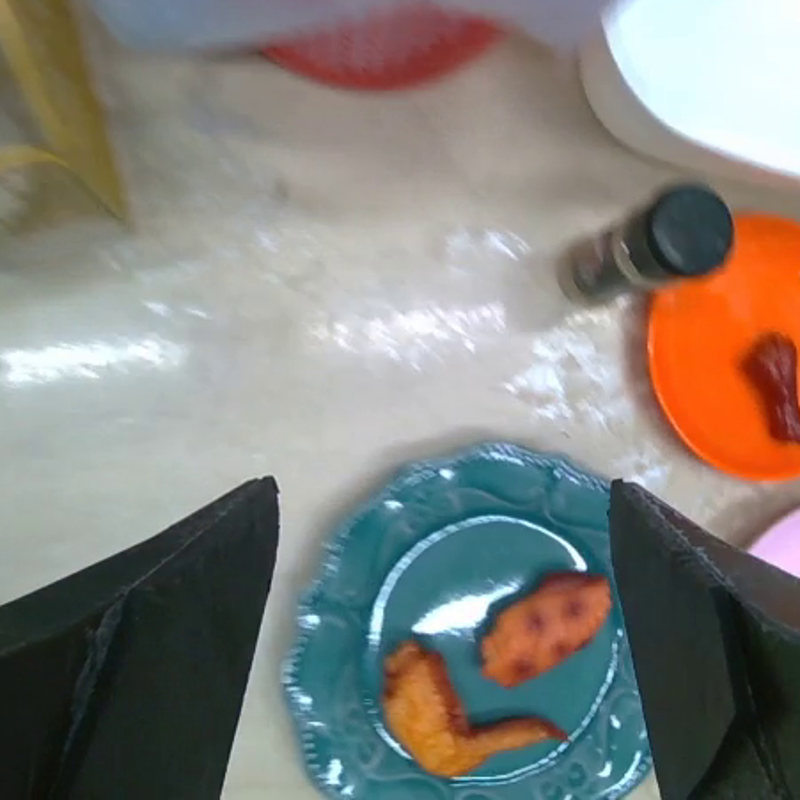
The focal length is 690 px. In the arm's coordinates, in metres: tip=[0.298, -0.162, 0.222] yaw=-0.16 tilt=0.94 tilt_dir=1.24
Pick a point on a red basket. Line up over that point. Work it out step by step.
Red basket: pixel (407, 47)
Where the gripper would land: (363, 461)
Gap right in the picture ≈ 0.015 m
Gap up in the picture ≈ 0.198 m
Picture right, in the arm's axes = (cos(yaw), sin(yaw)) = (cos(-0.16), sin(-0.16)) = (0.987, -0.159)
Picture up, in the arm's axes = (-sin(yaw), cos(yaw)) = (0.159, 0.987)
Move = gap right × picture right + gap up × picture up = 0.015 × (0.987, -0.159) + 0.198 × (0.159, 0.987) = (0.046, 0.193) m
Goal = tip + move = (0.298, -0.162) + (0.046, 0.193) = (0.344, 0.031) m
Length of the move = √(0.046² + 0.193²) = 0.198 m
Lined up before the move (within 0.02 m)? 0.198 ≥ 0.02, so no
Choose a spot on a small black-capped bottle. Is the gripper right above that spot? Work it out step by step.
Small black-capped bottle: pixel (678, 240)
Where the gripper would land: (363, 461)
Gap right in the picture ≈ 0.116 m
Gap up in the picture ≈ 0.092 m
Picture right, in the arm's axes = (cos(yaw), sin(yaw)) = (cos(-0.16), sin(-0.16)) = (0.987, -0.159)
Picture up, in the arm's axes = (-sin(yaw), cos(yaw)) = (0.159, 0.987)
Move = gap right × picture right + gap up × picture up = 0.116 × (0.987, -0.159) + 0.092 × (0.159, 0.987) = (0.129, 0.072) m
Goal = tip + move = (0.298, -0.162) + (0.129, 0.072) = (0.427, -0.090) m
Length of the move = √(0.129² + 0.072²) = 0.148 m
Lined up (within 0.02 m)? 0.148 ≥ 0.02, so no
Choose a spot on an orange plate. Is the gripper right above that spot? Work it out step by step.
Orange plate: pixel (784, 284)
Where the gripper would land: (363, 461)
Gap right in the picture ≈ 0.243 m
Gap up in the picture ≈ 0.101 m
Picture right, in the arm's axes = (cos(yaw), sin(yaw)) = (cos(-0.16), sin(-0.16)) = (0.987, -0.159)
Picture up, in the arm's axes = (-sin(yaw), cos(yaw)) = (0.159, 0.987)
Move = gap right × picture right + gap up × picture up = 0.243 × (0.987, -0.159) + 0.101 × (0.159, 0.987) = (0.256, 0.061) m
Goal = tip + move = (0.298, -0.162) + (0.256, 0.061) = (0.554, -0.101) m
Length of the move = √(0.256² + 0.061²) = 0.263 m
Lined up (within 0.02 m)? 0.263 ≥ 0.02, so no
